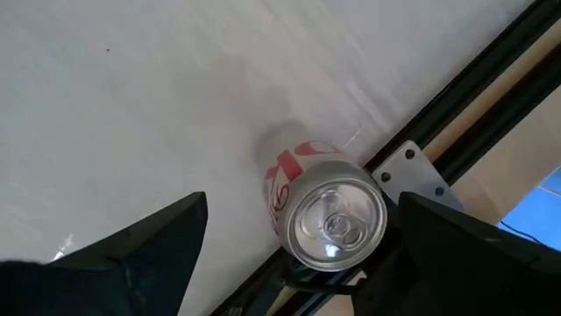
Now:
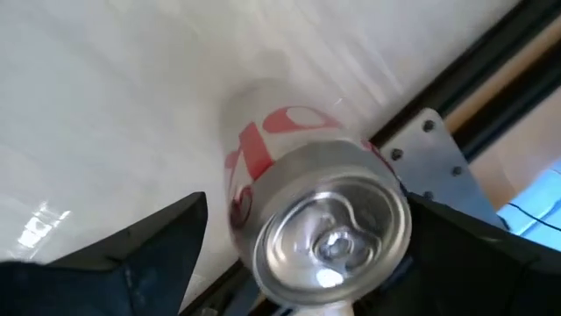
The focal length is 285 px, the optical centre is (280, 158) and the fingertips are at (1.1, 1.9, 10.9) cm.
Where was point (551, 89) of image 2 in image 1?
[515, 121]
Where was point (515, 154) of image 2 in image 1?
[494, 179]
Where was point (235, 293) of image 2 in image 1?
[256, 294]
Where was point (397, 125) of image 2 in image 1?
[384, 155]
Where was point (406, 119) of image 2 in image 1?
[391, 150]
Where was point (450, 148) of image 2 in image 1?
[430, 172]
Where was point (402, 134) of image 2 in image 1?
[389, 161]
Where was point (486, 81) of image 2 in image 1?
[460, 114]
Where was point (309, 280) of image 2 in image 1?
[322, 251]
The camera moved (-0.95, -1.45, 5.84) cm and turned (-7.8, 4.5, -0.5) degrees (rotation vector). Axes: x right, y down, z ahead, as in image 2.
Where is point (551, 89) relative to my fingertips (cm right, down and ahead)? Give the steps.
In image 1: (515, 121)
Lens distortion: small
Corrected for the turn = (515, 121) rotated by (7.8, -4.5, 0.5) degrees = (485, 86)
Shift in x = 485 - 551 = -66 px
Pixels from centre = 485 - 280 = 205 px
Depth = (focal length * move right - pixels from centre * move ahead) / shift = (285 * (-0.95) - 205 * 5.84) / (-66) = (-270.75 - 1197.2) / (-66) = -1467.95 / (-66) = 22.2 cm
Right of the camera ≈ 21.5 cm
Down from the camera ≈ -5.4 cm
Offset = (right, down, depth) - fingertips = (21.5, -5.4, 22.2) - (1.1, 1.9, 10.9) = (20.4, -7.3, 11.3) cm
Would the fingertips close on that exact spot? no
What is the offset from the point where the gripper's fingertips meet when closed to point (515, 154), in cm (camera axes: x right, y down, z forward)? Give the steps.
In image 1: (494, 179)
Lens distortion: small
Corrected for the turn = (494, 179) rotated by (7.8, -4.5, 0.5) degrees = (461, 142)
Shift in x = 461 - 515 = -54 px
Pixels from centre = 461 - 280 = 181 px
Depth = (focal length * move right - pixels from centre * move ahead) / shift = (285 * (-0.95) - 181 * 5.84) / (-54) = (-270.75 - 1057.04) / (-54) = -1327.79 / (-54) = 24.6 cm
Right of the camera ≈ 20.7 cm
Down from the camera ≈ -0.3 cm
Offset = (right, down, depth) - fingertips = (20.7, -0.3, 24.6) - (1.1, 1.9, 10.9) = (19.6, -2.2, 13.7) cm
Would the fingertips close on that exact spot? no
